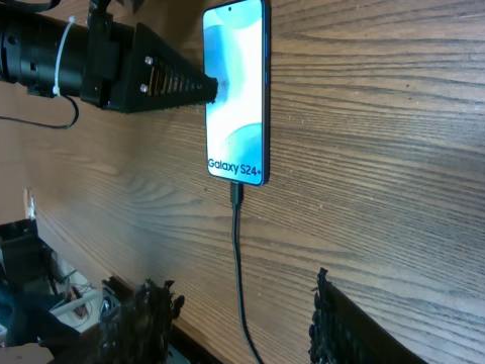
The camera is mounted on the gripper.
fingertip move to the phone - Left 1 centimeter, up 8 centimeters, forward 24 centimeters.
